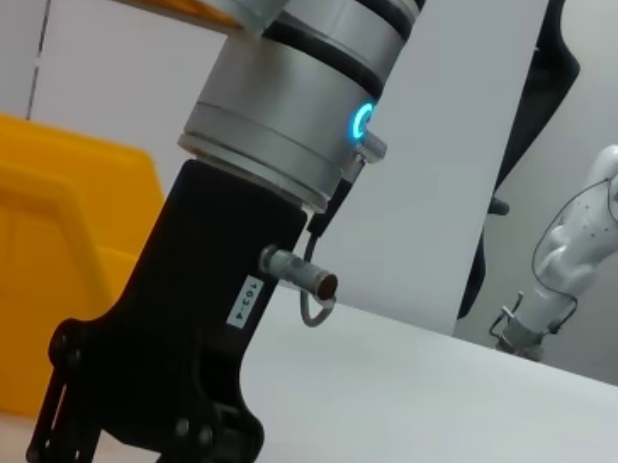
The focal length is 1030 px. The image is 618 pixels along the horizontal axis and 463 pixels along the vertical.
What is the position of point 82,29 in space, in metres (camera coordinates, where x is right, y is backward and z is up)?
(-0.190, -0.864, 0.169)

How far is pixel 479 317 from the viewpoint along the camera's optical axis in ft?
8.299

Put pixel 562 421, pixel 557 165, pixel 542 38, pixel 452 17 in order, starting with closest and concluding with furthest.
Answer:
pixel 562 421 → pixel 452 17 → pixel 542 38 → pixel 557 165

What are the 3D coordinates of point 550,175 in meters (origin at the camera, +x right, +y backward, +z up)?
(0.562, -2.447, 0.130)

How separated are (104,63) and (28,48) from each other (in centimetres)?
6.4

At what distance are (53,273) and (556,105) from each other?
1837 mm

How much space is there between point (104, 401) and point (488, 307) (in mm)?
2247

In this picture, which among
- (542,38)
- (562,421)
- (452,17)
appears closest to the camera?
(562,421)

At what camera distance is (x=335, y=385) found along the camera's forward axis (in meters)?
0.636

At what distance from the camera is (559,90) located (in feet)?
7.084

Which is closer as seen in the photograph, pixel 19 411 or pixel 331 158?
pixel 331 158

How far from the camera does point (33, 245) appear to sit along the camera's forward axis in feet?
1.501

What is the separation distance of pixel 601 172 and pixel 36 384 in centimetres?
167.4

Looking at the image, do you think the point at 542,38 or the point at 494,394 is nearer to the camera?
the point at 494,394

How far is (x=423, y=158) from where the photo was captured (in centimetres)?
82.8

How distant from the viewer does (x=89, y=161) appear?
57.3cm

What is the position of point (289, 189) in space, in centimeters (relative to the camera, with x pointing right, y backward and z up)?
(-0.6, -33.1, 1.4)

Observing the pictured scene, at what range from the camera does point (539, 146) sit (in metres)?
2.440

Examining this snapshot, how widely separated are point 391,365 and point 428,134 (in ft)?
0.692

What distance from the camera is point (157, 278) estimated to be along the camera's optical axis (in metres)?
0.334

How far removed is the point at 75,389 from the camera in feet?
1.127

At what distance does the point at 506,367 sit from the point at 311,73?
484 millimetres
